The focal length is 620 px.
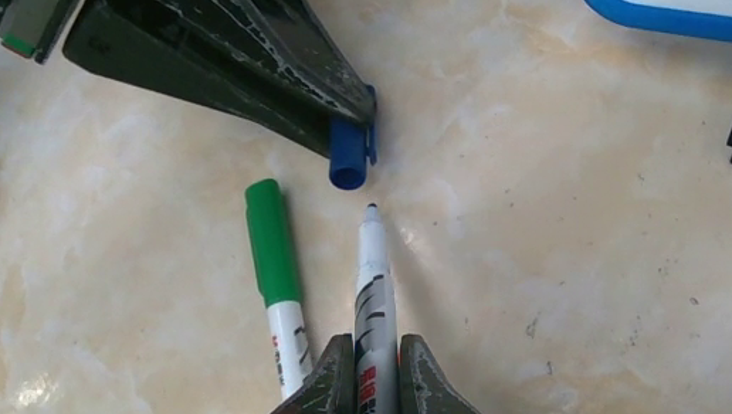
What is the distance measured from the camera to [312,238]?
0.197 m

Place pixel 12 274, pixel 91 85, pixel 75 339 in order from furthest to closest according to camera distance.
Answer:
pixel 91 85 → pixel 12 274 → pixel 75 339

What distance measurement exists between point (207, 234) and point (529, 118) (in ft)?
0.373

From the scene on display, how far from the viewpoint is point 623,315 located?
15.1 cm

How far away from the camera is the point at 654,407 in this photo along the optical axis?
14.1 centimetres

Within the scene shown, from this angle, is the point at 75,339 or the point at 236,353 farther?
the point at 75,339

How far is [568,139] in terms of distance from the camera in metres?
0.175

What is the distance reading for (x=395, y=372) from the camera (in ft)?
0.397

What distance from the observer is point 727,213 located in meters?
0.151

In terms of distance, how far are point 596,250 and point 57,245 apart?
0.650 ft

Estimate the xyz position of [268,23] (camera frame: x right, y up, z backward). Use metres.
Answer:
(-0.025, 0.048, -0.167)

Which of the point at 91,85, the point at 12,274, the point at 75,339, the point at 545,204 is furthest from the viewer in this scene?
the point at 91,85

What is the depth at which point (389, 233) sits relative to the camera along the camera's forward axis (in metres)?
0.188

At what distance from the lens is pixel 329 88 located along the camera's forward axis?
17.8 centimetres

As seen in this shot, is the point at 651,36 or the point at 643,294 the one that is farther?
the point at 651,36

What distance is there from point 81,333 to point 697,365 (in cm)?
19.9

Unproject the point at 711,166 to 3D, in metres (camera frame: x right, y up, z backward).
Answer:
(0.091, 0.011, -0.157)

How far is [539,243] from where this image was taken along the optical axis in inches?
6.59

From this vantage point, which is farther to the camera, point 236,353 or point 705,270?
point 236,353

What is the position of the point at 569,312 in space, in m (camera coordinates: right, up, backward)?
(0.054, -0.028, -0.157)

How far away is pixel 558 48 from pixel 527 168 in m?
0.040

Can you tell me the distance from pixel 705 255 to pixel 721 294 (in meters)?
0.010

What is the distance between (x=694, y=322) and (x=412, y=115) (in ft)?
0.338
